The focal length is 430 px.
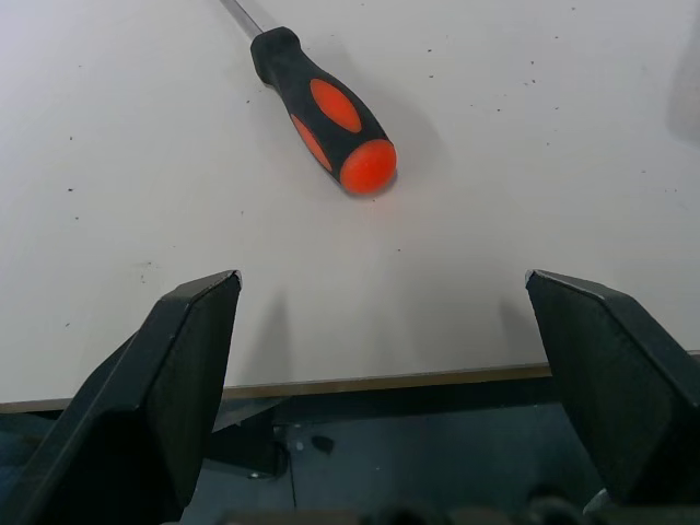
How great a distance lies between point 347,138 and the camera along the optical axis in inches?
6.07

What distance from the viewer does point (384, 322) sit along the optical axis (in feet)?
0.441

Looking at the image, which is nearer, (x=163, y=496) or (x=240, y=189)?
(x=163, y=496)

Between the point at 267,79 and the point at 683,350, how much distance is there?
0.175 metres

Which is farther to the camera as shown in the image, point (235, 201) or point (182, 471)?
point (235, 201)

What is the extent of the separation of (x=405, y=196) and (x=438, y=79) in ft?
0.208

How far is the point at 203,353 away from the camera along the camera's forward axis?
0.253 ft

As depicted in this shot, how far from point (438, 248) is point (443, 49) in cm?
10.3

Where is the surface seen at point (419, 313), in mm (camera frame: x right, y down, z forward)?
(21, 16, 134)

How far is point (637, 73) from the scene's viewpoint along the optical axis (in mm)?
174

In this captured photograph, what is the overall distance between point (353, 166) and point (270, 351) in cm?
6.9

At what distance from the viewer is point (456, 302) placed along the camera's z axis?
5.30 inches

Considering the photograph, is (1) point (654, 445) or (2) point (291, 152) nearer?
(1) point (654, 445)

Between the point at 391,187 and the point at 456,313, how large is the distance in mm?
54

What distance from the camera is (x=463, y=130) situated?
16.6cm

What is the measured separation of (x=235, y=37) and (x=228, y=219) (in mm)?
108

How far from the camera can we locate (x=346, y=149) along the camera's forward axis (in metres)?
0.153

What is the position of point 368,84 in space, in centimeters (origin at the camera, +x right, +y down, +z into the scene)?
(0.7, -7.6, 18.2)

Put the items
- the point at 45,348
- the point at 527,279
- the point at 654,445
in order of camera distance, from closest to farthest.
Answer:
the point at 654,445, the point at 527,279, the point at 45,348

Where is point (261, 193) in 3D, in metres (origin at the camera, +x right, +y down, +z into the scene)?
(-0.033, -0.026, 0.160)

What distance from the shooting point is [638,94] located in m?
0.169

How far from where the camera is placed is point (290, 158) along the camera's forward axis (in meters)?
0.166

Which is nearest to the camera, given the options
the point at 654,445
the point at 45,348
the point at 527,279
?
the point at 654,445
